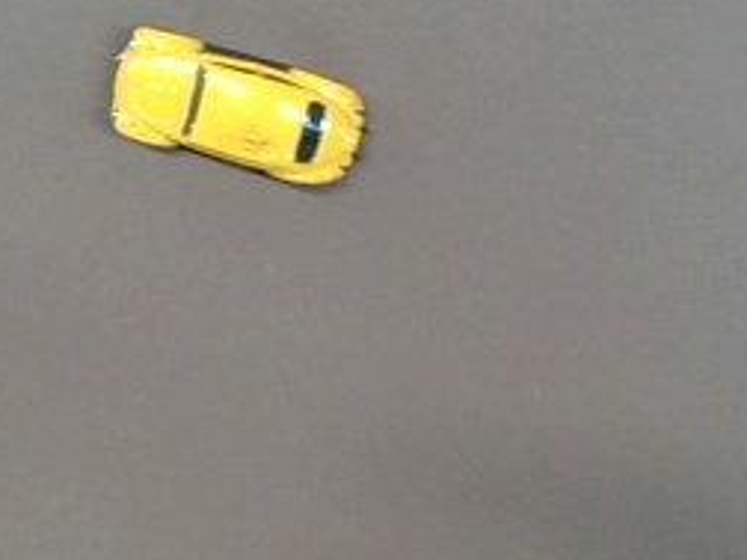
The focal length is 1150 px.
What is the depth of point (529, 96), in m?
0.49
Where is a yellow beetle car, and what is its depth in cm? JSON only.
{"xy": [247, 111], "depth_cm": 47.3}
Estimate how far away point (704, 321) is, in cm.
51.0
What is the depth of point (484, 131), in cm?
49.7
